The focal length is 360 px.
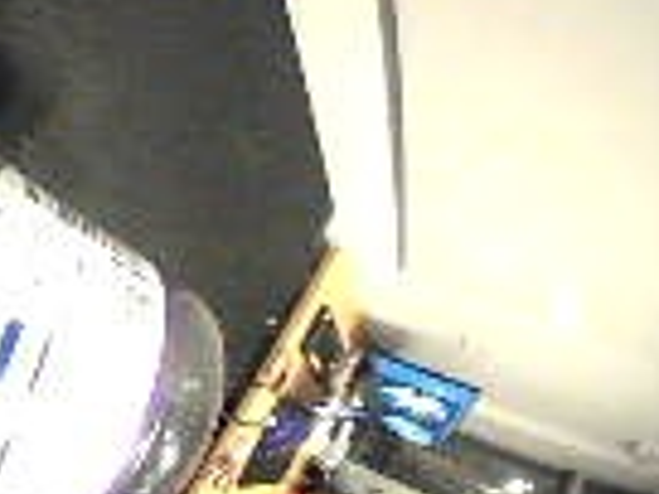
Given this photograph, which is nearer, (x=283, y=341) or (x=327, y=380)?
(x=283, y=341)

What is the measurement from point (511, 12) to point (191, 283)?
1.811ft

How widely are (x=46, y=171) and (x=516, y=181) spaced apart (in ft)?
2.224

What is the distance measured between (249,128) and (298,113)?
138 mm

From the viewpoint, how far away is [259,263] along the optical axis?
60.4 centimetres

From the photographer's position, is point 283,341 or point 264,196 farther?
point 283,341

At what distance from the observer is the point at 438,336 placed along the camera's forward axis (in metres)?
1.213

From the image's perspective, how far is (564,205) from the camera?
607 mm

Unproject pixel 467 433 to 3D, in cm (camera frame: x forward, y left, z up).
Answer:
(206.4, -87.5, -112.9)

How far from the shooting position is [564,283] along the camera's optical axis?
74.9 cm

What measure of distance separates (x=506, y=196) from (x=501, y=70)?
0.246 m

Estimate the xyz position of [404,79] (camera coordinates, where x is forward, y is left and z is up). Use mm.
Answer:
(567, -123, 266)

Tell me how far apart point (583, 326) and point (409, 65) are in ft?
2.486

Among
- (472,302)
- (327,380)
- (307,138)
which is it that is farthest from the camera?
(327,380)

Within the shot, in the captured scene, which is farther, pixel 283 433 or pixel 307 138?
pixel 283 433

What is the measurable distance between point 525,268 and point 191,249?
69.5 centimetres

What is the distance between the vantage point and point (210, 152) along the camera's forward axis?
446mm

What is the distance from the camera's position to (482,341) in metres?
1.109

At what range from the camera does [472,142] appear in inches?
23.86

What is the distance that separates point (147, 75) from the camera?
335 mm

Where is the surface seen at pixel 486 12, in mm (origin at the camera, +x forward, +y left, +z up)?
(430, -214, 313)

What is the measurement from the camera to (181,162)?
0.405 meters

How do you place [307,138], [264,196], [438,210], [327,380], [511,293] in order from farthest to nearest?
[327,380] > [511,293] > [438,210] > [307,138] > [264,196]
